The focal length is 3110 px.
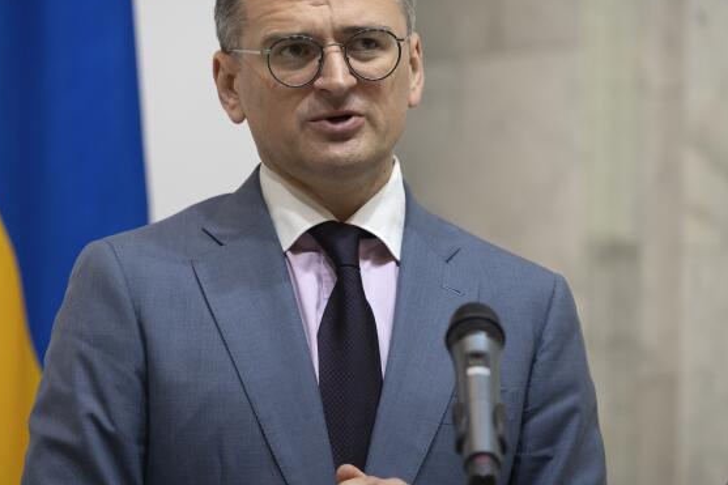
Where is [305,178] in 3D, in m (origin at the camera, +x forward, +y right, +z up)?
(6.25, -0.12, 0.13)

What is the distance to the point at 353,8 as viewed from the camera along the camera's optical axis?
6.15 m

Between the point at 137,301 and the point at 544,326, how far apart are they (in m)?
0.82

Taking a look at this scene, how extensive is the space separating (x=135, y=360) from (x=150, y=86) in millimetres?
2535

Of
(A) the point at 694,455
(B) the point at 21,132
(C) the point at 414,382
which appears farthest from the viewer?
(A) the point at 694,455

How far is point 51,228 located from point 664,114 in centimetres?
300

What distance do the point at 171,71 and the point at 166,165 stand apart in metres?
0.25

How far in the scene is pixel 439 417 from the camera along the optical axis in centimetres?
578

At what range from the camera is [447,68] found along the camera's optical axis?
1073cm

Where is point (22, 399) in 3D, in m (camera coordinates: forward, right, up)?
(7.39, -0.81, -0.37)

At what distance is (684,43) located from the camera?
9939mm

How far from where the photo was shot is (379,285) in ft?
20.3

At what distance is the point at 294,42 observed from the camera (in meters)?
6.15

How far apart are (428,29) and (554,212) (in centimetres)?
95

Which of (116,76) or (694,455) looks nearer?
(116,76)

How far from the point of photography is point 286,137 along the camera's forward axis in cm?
617

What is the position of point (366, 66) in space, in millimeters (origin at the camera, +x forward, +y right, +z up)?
(6108, 5, 346)

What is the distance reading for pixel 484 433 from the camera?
159 inches

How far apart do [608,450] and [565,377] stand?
12.8 ft

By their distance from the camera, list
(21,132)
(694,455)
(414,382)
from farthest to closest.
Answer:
1. (694,455)
2. (21,132)
3. (414,382)

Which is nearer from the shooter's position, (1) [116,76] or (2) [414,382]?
(2) [414,382]

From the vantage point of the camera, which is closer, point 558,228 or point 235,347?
point 235,347

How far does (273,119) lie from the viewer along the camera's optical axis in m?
6.20
